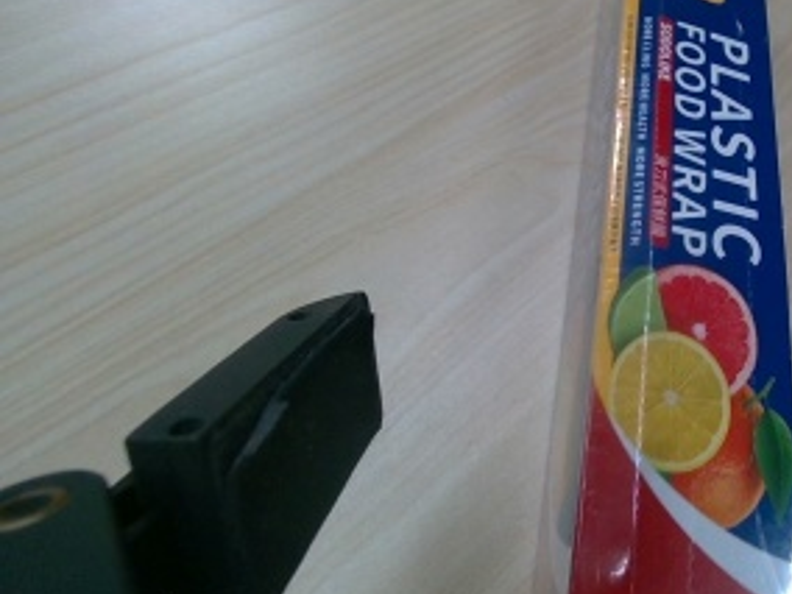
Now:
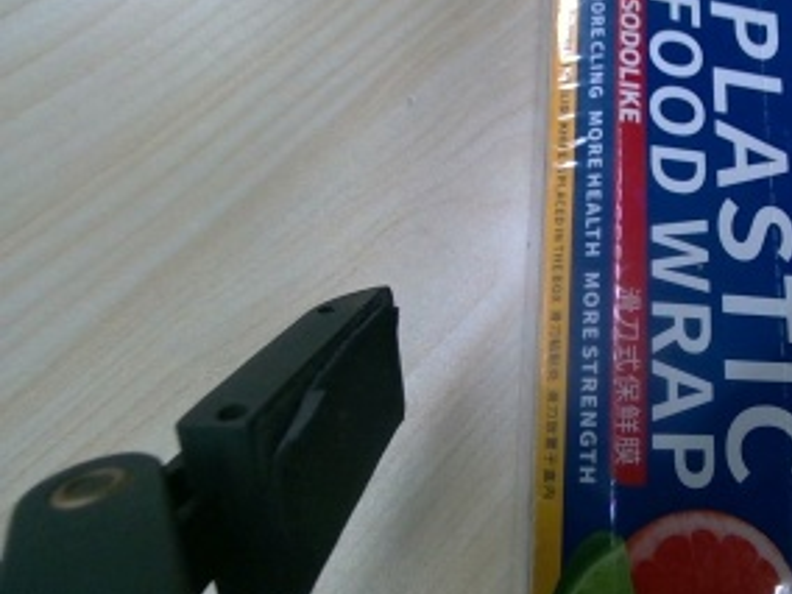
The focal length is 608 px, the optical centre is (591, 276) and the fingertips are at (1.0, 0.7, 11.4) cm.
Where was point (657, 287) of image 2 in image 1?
[677, 158]
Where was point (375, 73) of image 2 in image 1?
[485, 77]
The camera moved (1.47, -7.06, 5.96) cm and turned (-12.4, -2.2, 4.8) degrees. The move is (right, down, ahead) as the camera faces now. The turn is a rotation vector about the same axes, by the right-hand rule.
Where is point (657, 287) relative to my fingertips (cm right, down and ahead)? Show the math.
In image 1: (677, 158)
Lens distortion: small
Corrected for the turn = (677, 158) rotated by (12.4, 2.2, -4.8) degrees = (691, 3)
Parallax in y = 3 − 287 = -284 px
Pixels from centre = 3 − 276 = -273 px
Depth = (focal length × move down − pixels from centre × move ahead) ÷ parallax = (608 × (-7.06) − (-273) × 5.96) ÷ (-284) = (-4292.48 − (-1627.08)) ÷ (-284) = -2665.4 ÷ (-284) = 9.4 cm
Right of the camera = (x − centre x) × depth ÷ focal length = (657 − 591) × 9.4 ÷ 608 = 1.0 cm
Down from the camera = (y − centre y) × depth ÷ focal length = (287 − 276) × 9.4 ÷ 608 = 0.2 cm
Offset = (right, down, depth) − fingertips = (1.0, 0.2, 9.4) − (1.0, 0.7, 11.4) = (0.0, -0.5, -2.0) cm
Would the fingertips close on that exact spot? maybe
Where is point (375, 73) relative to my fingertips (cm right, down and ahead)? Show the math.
In image 1: (485, 77)
Lens distortion: small
Corrected for the turn = (485, 77) rotated by (12.4, 2.2, -4.8) degrees = (476, -70)
Parallax in y = -70 − 73 = -143 px
Pixels from centre = -70 − 276 = -346 px
Depth = (focal length × move down − pixels from centre × move ahead) ÷ parallax = (608 × (-7.06) − (-346) × 5.96) ÷ (-143) = (-4292.48 − (-2062.16)) ÷ (-143) = -2230.32 ÷ (-143) = 15.6 cm
Right of the camera = (x − centre x) × depth ÷ focal length = (375 − 591) × 15.6 ÷ 608 = -5.5 cm
Down from the camera = (y − centre y) × depth ÷ focal length = (73 − 276) × 15.6 ÷ 608 = -5.2 cm
Offset = (right, down, depth) − fingertips = (-5.5, -5.2, 15.6) − (1.0, 0.7, 11.4) = (-6.5, -5.9, 4.2) cm
Would the fingertips close on that exact spot? no
